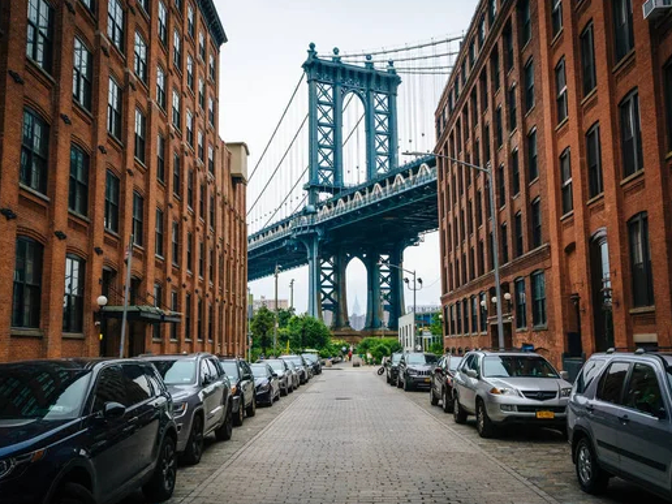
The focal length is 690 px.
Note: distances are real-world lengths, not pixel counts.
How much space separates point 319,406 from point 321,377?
27.0m

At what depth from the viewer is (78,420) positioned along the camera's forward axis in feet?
19.2

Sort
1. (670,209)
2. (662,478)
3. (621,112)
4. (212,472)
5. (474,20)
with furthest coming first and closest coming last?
(474,20) → (621,112) → (670,209) → (212,472) → (662,478)

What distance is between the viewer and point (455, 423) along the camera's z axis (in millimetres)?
15954

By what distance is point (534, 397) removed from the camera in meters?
12.8

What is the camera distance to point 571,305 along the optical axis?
77.6 feet

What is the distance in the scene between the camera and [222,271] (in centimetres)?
4265

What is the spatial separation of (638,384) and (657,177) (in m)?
10.6

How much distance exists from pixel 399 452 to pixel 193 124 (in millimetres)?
27099

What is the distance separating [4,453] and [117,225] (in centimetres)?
1972

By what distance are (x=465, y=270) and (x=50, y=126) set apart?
30306mm

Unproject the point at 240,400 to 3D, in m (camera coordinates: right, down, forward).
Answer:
(-2.20, 3.41, 15.74)

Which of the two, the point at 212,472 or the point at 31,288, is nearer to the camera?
the point at 212,472

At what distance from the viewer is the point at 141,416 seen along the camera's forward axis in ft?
23.6

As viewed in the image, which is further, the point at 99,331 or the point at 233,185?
the point at 233,185

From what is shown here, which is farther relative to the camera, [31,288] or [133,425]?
[31,288]

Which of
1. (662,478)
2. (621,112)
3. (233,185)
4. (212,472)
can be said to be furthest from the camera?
(233,185)

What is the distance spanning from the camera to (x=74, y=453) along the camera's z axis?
5.46m

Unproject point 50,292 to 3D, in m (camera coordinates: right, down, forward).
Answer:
(-7.42, 1.05, 17.68)

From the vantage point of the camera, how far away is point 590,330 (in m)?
21.2

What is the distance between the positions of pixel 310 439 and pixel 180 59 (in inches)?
974

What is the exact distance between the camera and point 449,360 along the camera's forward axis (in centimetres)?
1950

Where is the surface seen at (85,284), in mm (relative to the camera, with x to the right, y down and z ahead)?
(-7510, 976, 20433)
